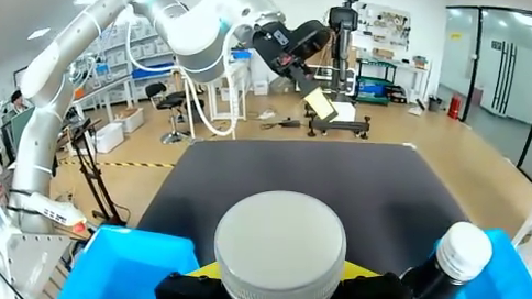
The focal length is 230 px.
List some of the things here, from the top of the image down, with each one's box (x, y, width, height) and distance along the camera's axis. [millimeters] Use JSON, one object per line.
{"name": "white shelving rack", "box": [82, 19, 92, 90], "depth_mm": 3028}
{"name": "white box", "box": [253, 80, 15, 16], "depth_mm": 3647}
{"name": "black office chair", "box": [145, 82, 43, 62], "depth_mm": 2101}
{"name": "red fire extinguisher", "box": [447, 96, 15, 24], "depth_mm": 3247}
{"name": "white box", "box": [115, 108, 29, 26], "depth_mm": 2341}
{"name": "white box", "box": [96, 122, 28, 32], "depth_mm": 1968}

